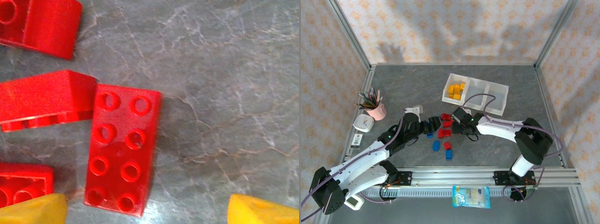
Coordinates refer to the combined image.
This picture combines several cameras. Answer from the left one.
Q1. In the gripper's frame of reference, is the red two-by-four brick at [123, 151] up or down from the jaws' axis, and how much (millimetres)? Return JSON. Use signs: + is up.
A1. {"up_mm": 11}

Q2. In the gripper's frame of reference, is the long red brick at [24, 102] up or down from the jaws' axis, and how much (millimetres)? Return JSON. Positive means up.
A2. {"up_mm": 34}

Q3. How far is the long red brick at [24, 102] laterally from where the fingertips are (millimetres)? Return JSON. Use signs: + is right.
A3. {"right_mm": -58}

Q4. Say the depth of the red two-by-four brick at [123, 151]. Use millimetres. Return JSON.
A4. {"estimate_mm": 110}

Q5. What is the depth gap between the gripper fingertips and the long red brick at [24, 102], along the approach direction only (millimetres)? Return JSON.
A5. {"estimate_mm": 30}

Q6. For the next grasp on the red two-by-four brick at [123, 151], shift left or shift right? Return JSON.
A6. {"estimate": "left"}

